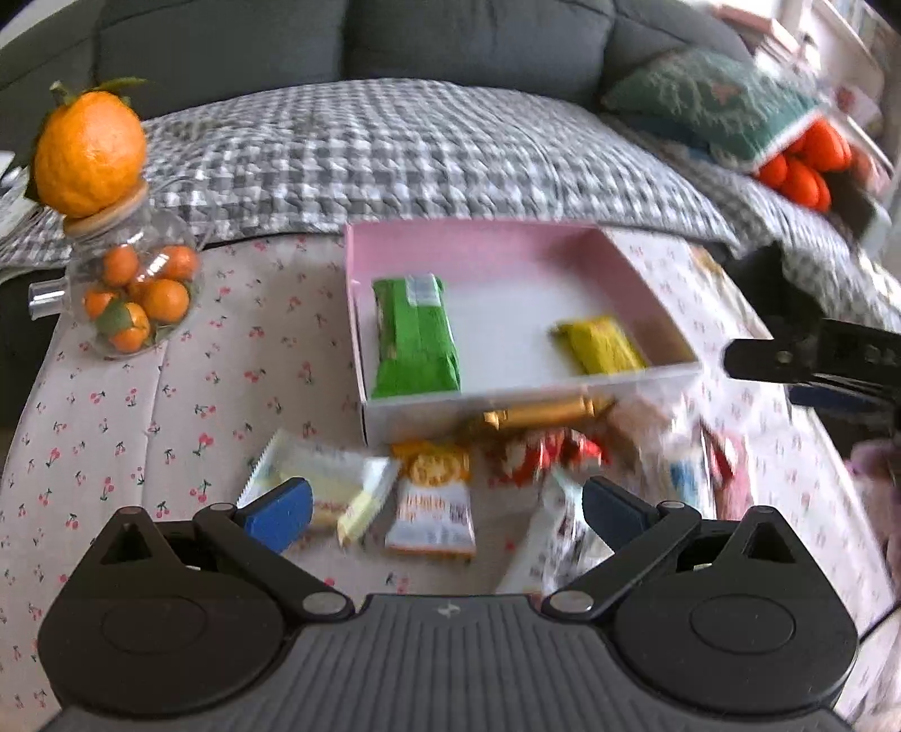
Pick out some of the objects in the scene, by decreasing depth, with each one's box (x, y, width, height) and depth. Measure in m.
1. orange fruit: [756, 154, 32, 35], 0.608 m
2. green cushion: [601, 48, 218, 124], 0.498 m
3. pink storage box: [345, 219, 357, 227], 0.377 m
4. yellow snack packet: [554, 316, 93, 58], 0.305 m
5. orange fruit: [159, 245, 40, 35], 0.301 m
6. orange fruit: [142, 279, 48, 45], 0.290 m
7. orange fruit: [109, 302, 41, 51], 0.274 m
8. orange fruit: [126, 275, 26, 29], 0.273 m
9. glass jar: [29, 180, 187, 178], 0.265 m
10. green snack packet: [372, 274, 88, 124], 0.254 m
11. orange fruit: [103, 244, 37, 44], 0.251 m
12. orange fruit: [83, 288, 34, 32], 0.247 m
13. red candy wrapper: [488, 428, 116, 59], 0.233 m
14. clear plastic snack packet: [385, 443, 91, 114], 0.225 m
15. clear plastic snack packet: [238, 429, 163, 115], 0.222 m
16. clear plastic snack packet: [496, 466, 117, 135], 0.198 m

